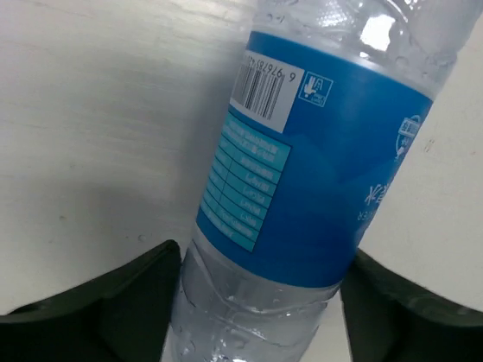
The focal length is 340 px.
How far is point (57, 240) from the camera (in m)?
0.152
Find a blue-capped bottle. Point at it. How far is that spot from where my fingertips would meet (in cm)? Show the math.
Where the fingertips would meet: pixel (257, 248), depth ≈ 14.9 cm
Blue-capped bottle: pixel (340, 78), depth ≈ 8.3 cm
Forward = object depth - fingertip depth = 8.3 - 14.9 = -6.6 cm
Right of the fingertips ≈ 2.3 cm
Down from the fingertips ≈ -4.9 cm
Total distance = √(forward² + right² + down²) = √((-6.6)² + 2.3² + (-4.9)²) = 8.5 cm
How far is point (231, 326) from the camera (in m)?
0.113
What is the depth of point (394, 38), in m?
0.083
